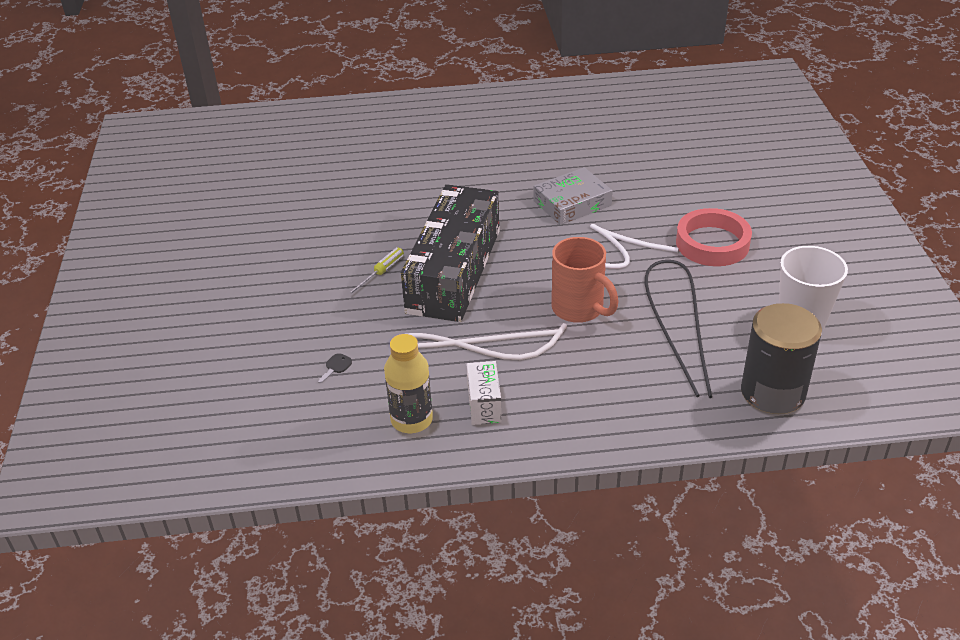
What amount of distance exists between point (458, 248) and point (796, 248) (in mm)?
413

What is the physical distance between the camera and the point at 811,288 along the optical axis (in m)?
1.25

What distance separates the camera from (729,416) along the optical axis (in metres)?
1.23

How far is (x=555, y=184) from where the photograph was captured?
1.54 meters

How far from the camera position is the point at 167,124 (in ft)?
5.74

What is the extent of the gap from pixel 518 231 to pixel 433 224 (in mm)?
151

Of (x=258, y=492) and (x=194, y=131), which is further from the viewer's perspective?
(x=194, y=131)

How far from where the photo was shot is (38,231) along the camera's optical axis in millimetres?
2956

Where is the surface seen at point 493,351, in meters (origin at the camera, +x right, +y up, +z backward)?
(0.016, -0.038, -1.314)

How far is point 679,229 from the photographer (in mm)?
1457

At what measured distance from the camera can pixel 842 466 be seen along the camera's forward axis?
7.365 feet

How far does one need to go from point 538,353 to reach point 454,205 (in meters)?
0.25

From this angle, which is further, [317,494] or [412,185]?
[412,185]

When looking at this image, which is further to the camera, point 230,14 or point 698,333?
point 230,14

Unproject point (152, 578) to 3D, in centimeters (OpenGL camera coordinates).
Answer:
(-63.4, -50.0, -208.9)

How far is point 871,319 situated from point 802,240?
17.1cm

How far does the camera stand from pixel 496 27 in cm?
378.0
